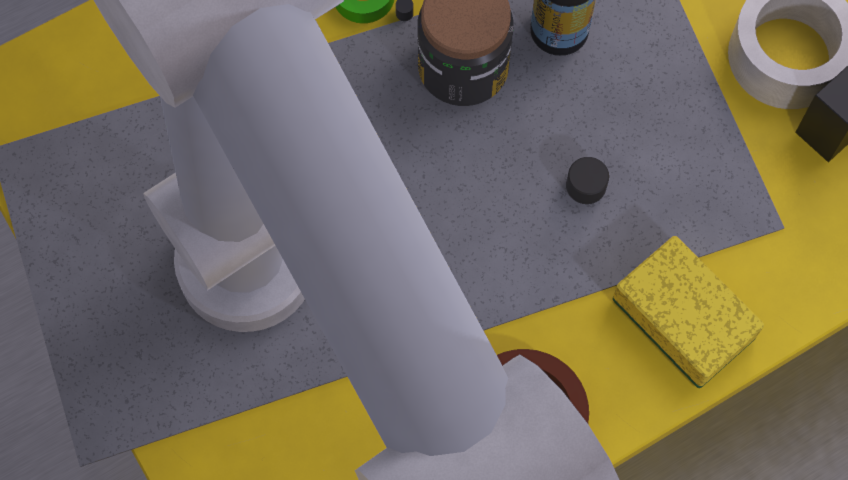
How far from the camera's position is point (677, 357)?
129.3 centimetres

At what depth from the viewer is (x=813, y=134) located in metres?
1.364

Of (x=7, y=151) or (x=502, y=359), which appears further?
(x=7, y=151)

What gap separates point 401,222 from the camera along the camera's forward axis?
0.724 meters

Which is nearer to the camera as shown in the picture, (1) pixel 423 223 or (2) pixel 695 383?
(1) pixel 423 223

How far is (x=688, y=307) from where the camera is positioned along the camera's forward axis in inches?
50.79

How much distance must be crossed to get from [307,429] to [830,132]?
0.510 m

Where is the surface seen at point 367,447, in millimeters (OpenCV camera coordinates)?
(-46, 171, 1291)

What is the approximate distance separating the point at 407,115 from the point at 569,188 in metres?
0.160

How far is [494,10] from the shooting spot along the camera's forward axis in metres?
1.312

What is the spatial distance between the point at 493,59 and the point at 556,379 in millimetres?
273

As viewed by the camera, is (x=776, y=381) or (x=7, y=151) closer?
(x=7, y=151)

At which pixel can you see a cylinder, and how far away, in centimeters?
(587, 180), 134.4 centimeters

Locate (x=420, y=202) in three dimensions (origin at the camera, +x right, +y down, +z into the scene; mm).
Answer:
(-3, -33, 1363)

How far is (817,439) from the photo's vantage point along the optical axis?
2147 mm

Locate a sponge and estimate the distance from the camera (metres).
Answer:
(687, 311), 1.289 metres

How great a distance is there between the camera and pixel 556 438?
722 millimetres

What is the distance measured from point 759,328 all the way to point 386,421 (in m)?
0.625

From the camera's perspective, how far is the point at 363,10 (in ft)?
4.626
